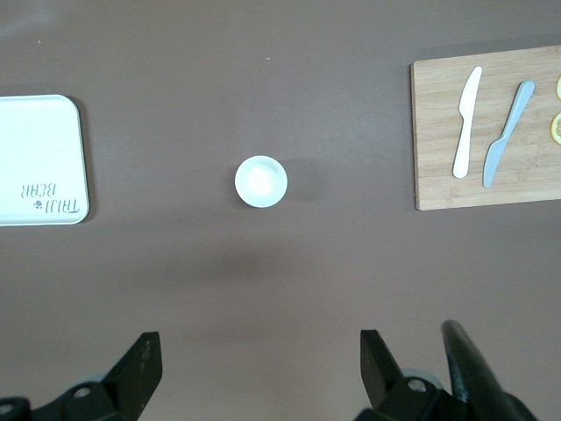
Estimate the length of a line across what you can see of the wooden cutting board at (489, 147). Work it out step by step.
Actual size ≈ 23.9 cm
Edge pixels: (485, 53), (492, 204)
Size in the image = sqrt((492 - 485)^2 + (204 - 53)^2) = 151 px
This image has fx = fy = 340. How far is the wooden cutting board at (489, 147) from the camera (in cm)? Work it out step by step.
Distance from the camera = focal length * actual size / size in the image = 340 * 23.9 / 151 = 53.8 cm
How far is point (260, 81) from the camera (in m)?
0.557
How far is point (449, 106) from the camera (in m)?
0.537
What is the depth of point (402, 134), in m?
0.560
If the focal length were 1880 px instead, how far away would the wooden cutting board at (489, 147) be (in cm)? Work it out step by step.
Distance from the camera = focal length * actual size / size in the image = 1880 * 23.9 / 151 = 297.6 cm
